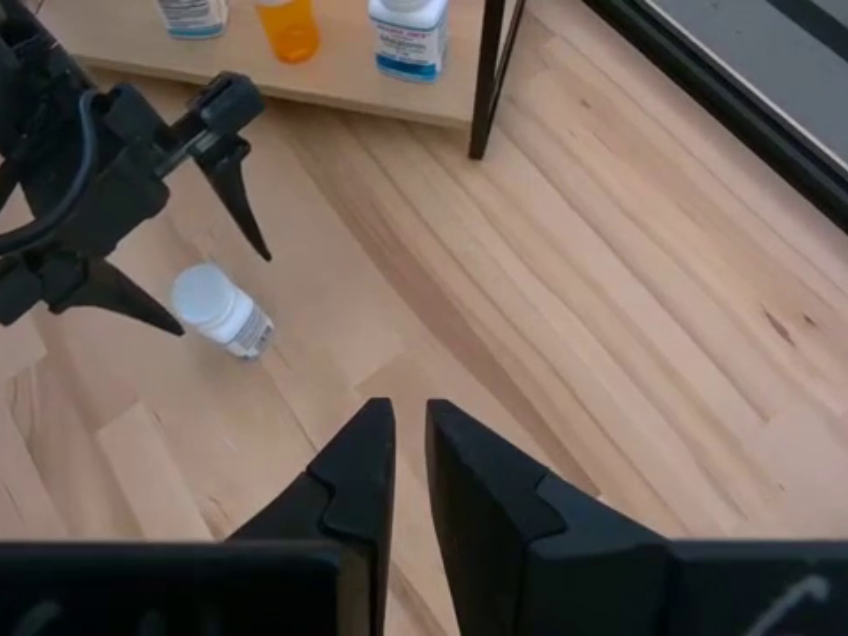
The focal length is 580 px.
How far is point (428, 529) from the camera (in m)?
0.377
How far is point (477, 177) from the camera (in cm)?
44.6
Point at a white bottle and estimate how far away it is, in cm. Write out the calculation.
Position in the image: (412, 52)
Edge pixels: (378, 41), (446, 41)
Apparent span = 446 - 378 = 68 px
Actual span ≈ 4.6 cm
Depth = focal length · actual span / apparent span = 580 · 4.6 / 68 = 39.2 cm
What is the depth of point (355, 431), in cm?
8.9
